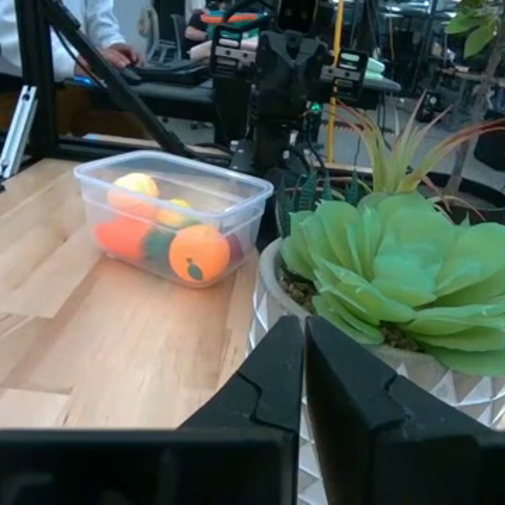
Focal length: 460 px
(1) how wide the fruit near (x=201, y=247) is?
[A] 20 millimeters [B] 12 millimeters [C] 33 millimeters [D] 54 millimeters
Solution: [D] 54 millimeters
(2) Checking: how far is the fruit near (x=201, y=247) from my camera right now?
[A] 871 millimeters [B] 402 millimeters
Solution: [B] 402 millimeters
